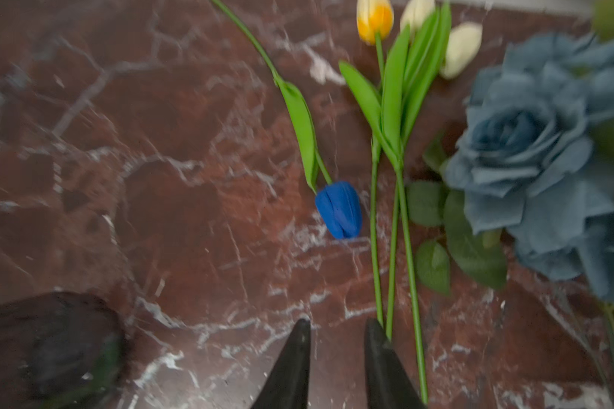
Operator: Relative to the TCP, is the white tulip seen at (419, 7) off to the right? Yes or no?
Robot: Yes
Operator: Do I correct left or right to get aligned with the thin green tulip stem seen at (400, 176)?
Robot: Confirmed: right.
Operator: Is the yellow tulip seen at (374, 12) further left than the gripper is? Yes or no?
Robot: No
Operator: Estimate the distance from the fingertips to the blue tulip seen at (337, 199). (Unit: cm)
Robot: Close to 11.2 centimeters.
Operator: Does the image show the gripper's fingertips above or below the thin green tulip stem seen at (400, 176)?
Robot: In the image, the gripper's fingertips are below the thin green tulip stem seen at (400, 176).
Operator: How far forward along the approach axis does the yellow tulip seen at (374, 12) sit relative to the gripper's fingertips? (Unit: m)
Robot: Looks like 0.200 meters.
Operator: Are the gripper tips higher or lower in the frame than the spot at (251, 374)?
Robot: The gripper tips are higher in the frame.
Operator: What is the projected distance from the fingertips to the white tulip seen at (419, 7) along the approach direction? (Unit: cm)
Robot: Roughly 20.3 centimeters ahead of the tips.
